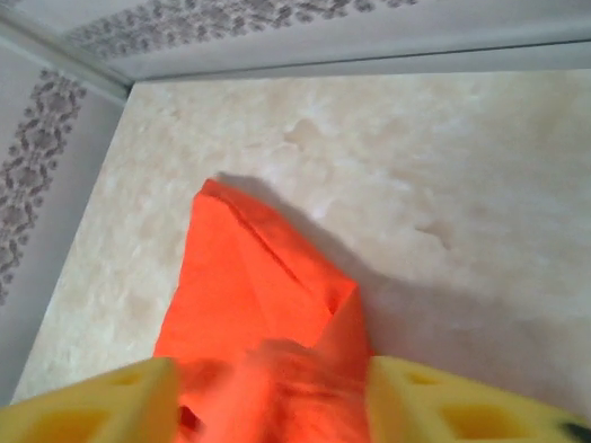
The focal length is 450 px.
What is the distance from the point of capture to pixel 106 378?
0.256 feet

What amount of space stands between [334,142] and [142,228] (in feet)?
0.87

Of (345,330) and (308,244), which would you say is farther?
(308,244)

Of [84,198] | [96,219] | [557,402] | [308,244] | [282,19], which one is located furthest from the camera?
[84,198]

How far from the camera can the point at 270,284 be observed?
0.33 metres

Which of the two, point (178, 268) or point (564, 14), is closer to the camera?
point (564, 14)

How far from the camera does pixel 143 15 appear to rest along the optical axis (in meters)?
0.45

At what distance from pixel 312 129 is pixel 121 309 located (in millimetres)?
298

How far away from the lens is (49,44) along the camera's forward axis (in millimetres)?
588

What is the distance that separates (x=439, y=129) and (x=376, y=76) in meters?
0.08

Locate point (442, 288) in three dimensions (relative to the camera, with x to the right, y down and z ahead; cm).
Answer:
(8.9, 4.0, 27.6)

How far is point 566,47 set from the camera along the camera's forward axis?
270 mm

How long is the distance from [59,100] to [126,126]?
12.5cm

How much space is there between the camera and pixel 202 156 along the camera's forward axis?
0.47m

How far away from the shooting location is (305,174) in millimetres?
373

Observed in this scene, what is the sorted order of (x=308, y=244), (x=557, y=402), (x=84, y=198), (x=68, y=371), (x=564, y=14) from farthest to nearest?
(x=84, y=198) > (x=68, y=371) > (x=308, y=244) > (x=564, y=14) > (x=557, y=402)

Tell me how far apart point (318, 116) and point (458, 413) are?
331 millimetres

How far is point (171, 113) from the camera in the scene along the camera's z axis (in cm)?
53.9

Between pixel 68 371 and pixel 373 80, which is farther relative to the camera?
pixel 68 371

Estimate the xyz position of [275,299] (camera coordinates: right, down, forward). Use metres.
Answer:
(-0.015, 0.057, 0.329)

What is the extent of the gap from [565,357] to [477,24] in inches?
8.36

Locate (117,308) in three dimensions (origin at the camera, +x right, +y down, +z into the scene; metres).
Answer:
(-0.202, 0.099, 0.495)

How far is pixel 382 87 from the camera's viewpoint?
1.137ft
